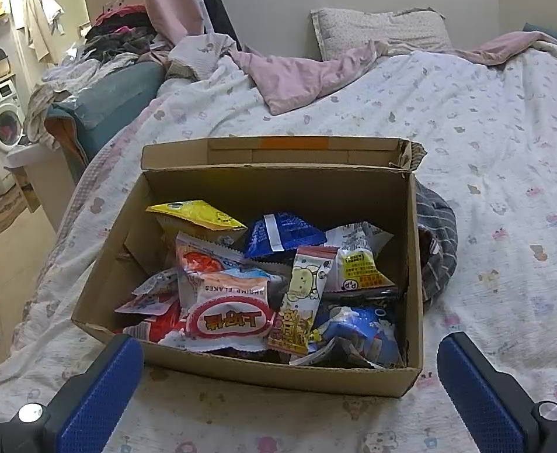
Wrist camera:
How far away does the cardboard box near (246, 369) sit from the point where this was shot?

~24.8cm

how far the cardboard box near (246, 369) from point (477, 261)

~28.5cm

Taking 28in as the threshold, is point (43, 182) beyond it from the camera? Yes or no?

yes

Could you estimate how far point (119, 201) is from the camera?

~54.4cm

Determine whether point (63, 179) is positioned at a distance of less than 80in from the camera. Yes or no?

yes

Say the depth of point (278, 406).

~28.0cm

